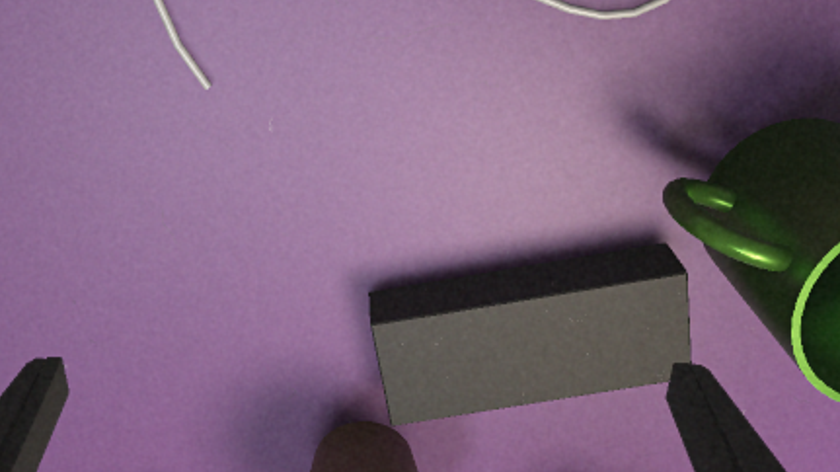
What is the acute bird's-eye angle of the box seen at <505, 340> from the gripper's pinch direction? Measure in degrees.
10
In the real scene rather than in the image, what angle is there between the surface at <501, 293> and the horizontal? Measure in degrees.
88
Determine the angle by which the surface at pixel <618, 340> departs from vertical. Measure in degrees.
90
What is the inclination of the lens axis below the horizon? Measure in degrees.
64
